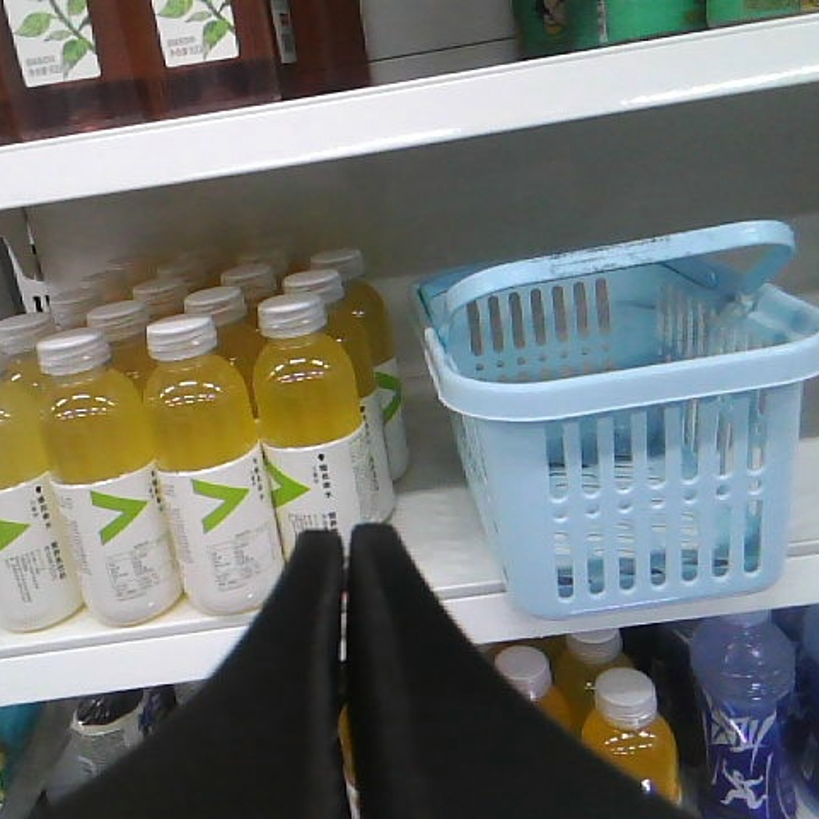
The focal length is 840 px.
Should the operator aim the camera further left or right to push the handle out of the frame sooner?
Left.

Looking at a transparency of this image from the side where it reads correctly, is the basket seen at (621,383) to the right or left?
Right.

